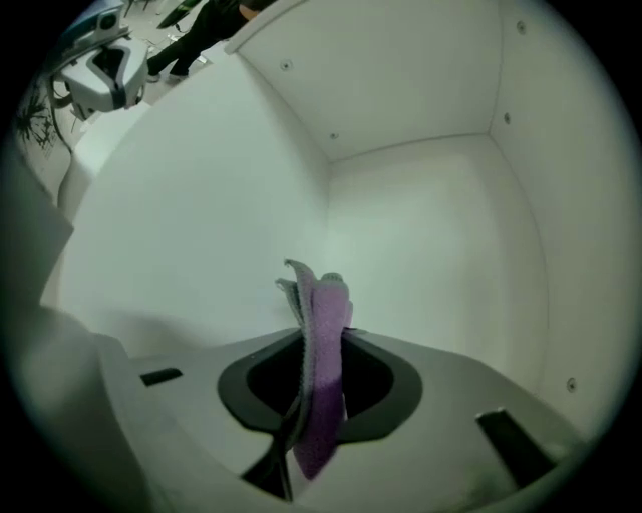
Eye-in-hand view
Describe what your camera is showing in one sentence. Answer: A purple and grey cloth is held at a dark gripper in front of plain white panels, with another robotic device and part of a person visible at the upper left.
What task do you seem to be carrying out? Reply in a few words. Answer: Handling a cloth
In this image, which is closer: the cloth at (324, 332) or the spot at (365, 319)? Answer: Between the cloth at (324, 332) and the spot at (365, 319), the lens is nearest to the cloth at (324, 332).
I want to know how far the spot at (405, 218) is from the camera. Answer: The distance between the lens and the spot at (405, 218) is 7.4 inches.
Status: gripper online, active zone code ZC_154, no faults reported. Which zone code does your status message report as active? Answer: ZC_154
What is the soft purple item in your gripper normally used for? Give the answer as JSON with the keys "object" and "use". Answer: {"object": "cloth", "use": "wiping and cleaning surfaces"}
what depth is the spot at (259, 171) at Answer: The estimated depth of the spot at (259, 171) from the camera is 5.1 inches.
